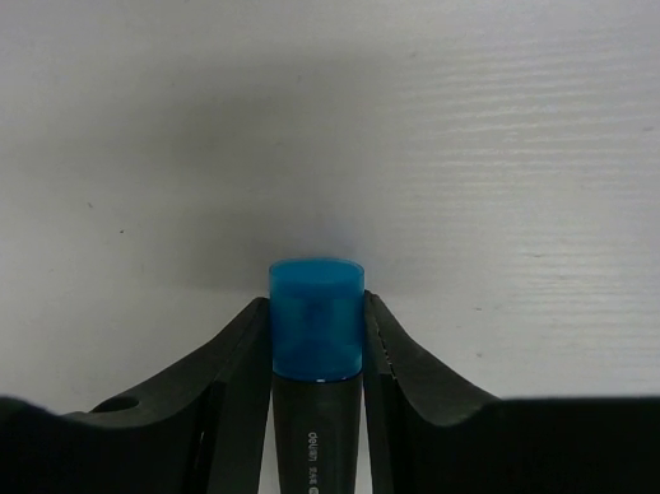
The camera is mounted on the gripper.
The blue-black highlighter at [316, 315] has a depth from the camera of 13 cm.
Pixel [635, 250] is at a depth of 15 cm.
The camera sees pixel [621, 69] at a depth of 13 cm.
In this image, the depth of the bench at [500, 124] is roughly 14 cm.
The straight-line distance between the blue-black highlighter at [316, 315] and the bench at [500, 124] is 7 cm.
From the lens, pixel [521, 196] is about 15 cm away.
From where the picture was taken, pixel [393, 115] is about 14 cm away.
